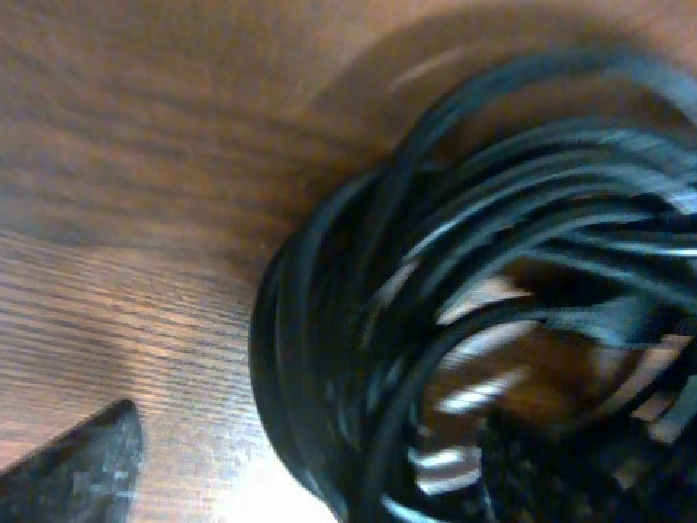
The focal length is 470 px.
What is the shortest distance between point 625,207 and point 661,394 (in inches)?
2.37

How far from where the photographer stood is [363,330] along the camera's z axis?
9.6 cm

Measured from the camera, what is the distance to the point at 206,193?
0.317ft

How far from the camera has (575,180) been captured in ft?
0.321

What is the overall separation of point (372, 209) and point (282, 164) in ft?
0.071

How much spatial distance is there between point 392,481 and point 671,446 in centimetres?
7.6

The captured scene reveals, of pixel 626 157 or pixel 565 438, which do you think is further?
pixel 565 438

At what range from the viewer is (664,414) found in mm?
126

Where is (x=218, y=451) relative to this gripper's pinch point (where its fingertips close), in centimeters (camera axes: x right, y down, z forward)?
(-2.6, 1.3, 1.9)

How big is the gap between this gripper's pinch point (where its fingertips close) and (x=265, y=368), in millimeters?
17

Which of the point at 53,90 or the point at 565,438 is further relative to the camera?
the point at 565,438

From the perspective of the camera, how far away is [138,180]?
9.2 centimetres

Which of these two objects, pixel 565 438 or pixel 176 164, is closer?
pixel 176 164

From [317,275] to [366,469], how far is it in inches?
1.54

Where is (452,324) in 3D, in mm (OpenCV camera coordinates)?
(22, 13, 101)

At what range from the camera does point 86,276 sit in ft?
0.308

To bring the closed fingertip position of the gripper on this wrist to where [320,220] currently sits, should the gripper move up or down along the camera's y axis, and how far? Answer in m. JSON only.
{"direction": "up", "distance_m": 0.042}

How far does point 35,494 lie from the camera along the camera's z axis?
0.057 metres

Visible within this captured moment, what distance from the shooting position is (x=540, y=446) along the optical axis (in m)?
0.079

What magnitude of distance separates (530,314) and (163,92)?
0.304 ft

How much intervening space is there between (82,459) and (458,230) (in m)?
0.077

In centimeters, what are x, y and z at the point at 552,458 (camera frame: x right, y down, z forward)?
(3.2, 3.1, 7.6)

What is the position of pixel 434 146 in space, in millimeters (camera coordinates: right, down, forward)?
(18, -25, 103)

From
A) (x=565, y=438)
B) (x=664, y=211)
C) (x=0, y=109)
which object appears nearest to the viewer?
(x=0, y=109)

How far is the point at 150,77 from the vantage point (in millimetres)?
88

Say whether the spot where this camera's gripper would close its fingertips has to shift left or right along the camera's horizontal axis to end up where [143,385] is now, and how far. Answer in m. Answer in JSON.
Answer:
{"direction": "left", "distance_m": 0.040}

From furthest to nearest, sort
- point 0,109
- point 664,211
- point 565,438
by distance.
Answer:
point 565,438, point 664,211, point 0,109
